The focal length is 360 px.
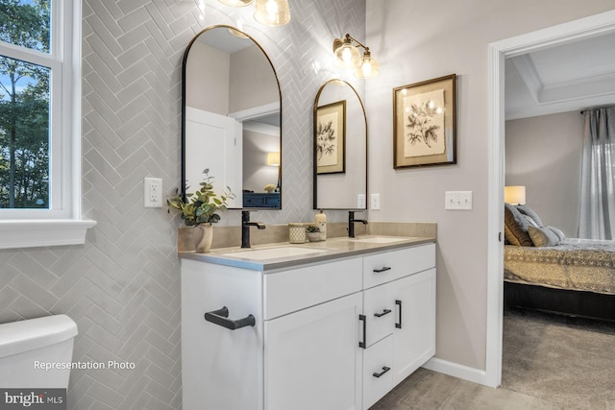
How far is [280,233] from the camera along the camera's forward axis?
6.63 feet

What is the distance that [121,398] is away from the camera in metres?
1.38

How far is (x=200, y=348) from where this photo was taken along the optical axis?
1.46 meters

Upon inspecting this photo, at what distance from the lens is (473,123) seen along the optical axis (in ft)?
7.25

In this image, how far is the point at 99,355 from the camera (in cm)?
133

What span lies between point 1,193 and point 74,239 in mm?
261

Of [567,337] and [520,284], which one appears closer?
[567,337]

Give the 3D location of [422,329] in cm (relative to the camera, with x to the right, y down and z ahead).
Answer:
(69, 75, 215)

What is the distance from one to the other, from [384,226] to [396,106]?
2.79 feet

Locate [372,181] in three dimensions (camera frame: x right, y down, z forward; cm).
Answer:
(48, -17, 266)

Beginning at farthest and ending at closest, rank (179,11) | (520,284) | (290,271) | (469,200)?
(520,284) > (469,200) > (179,11) > (290,271)

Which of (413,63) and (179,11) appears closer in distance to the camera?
(179,11)

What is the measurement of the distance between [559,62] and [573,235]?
8.83ft

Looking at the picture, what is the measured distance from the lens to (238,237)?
1.80m

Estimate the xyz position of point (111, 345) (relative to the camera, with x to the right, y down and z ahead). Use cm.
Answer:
(-74, 53, 136)

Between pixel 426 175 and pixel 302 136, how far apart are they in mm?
874

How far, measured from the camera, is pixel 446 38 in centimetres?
233

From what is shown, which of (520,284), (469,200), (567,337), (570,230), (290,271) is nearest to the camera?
(290,271)

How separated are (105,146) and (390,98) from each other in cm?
191

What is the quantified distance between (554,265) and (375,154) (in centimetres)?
216

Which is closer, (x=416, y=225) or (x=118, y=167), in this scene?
(x=118, y=167)

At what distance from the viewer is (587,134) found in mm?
5258

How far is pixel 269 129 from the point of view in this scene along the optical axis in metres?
1.97
